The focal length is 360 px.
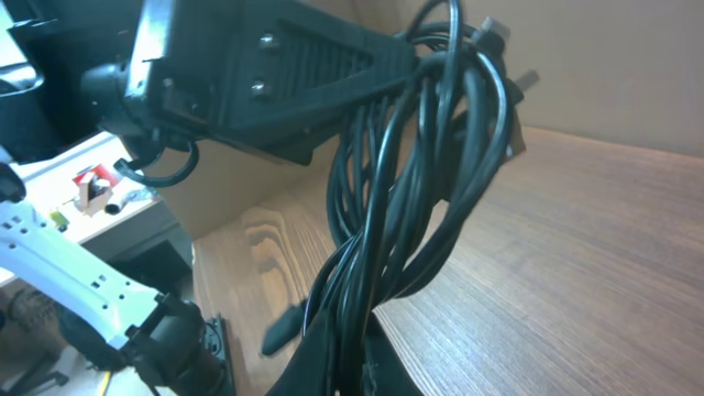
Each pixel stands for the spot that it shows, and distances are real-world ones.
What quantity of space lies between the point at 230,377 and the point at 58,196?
7.016 ft

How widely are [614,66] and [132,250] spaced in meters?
2.30

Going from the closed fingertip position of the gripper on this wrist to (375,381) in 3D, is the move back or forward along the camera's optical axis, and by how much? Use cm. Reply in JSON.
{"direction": "back", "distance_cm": 3.6}

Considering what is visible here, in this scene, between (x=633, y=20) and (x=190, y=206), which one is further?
(x=190, y=206)

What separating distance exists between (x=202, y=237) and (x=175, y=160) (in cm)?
21.8

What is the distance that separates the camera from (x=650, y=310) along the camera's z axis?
0.37 meters

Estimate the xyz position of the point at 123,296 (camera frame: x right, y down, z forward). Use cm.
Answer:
(-26.0, 11.5, 40.9)

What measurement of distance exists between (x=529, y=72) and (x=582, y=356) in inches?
21.82

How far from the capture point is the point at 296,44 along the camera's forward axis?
0.488 ft

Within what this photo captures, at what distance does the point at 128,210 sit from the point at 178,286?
57.7 cm

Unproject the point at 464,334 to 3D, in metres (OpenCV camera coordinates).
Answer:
(0.142, 0.168, 0.433)

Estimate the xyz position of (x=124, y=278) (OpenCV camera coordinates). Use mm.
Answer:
(-264, 96, 418)

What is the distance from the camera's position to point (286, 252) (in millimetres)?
741

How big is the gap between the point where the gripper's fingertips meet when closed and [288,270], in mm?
610

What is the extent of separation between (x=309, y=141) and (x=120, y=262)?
231.3 cm

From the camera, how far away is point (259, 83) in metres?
0.15

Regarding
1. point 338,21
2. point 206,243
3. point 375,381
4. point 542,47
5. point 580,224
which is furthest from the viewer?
point 206,243

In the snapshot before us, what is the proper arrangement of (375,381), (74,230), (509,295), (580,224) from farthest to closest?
(74,230) > (580,224) > (509,295) > (375,381)

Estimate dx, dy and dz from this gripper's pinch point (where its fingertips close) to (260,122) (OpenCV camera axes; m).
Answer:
(-0.036, -0.066, 0.053)

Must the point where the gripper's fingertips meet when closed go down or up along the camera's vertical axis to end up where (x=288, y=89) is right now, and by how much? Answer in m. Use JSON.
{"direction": "up", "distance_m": 0.079}

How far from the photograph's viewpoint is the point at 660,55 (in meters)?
0.51

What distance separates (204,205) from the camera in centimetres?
94.5

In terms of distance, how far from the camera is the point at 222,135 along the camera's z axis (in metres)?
0.15

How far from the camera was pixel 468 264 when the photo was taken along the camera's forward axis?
525mm

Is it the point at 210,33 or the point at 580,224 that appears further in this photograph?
the point at 580,224

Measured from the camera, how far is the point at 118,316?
0.39 metres
